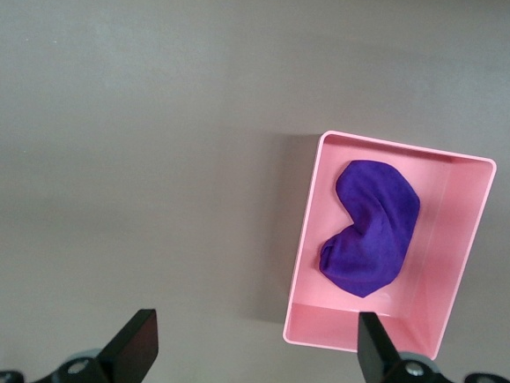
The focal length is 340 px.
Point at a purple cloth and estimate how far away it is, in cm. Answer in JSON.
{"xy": [363, 257], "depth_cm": 54.9}
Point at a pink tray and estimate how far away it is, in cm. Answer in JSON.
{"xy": [451, 183], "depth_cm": 55.0}
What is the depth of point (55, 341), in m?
0.629
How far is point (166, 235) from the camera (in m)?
0.580
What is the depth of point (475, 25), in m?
0.507
